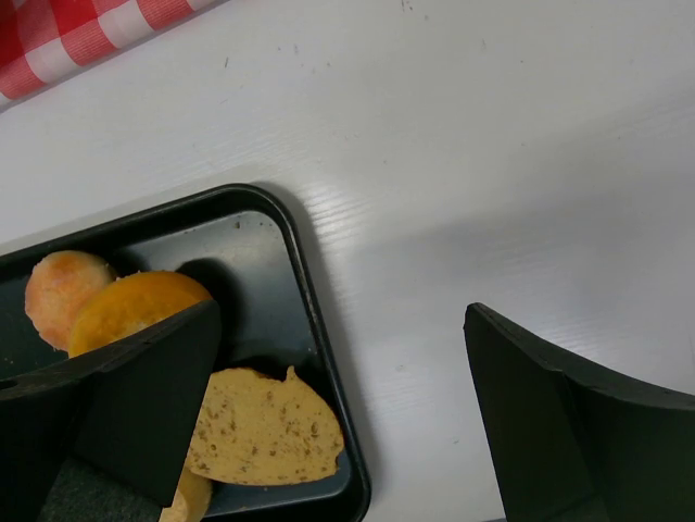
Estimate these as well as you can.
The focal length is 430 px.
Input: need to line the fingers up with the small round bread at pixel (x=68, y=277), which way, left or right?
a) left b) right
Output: a
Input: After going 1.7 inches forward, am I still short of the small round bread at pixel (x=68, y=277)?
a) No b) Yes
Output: b
